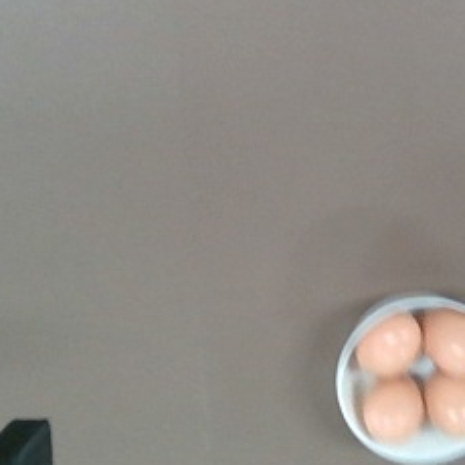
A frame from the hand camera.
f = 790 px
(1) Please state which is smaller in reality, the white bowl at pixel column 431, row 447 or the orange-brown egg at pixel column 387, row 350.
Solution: the orange-brown egg
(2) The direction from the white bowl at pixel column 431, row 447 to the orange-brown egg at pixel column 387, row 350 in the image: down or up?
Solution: up
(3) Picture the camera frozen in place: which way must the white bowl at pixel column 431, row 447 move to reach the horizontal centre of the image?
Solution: left
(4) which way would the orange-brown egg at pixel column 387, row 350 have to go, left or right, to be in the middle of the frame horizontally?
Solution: left
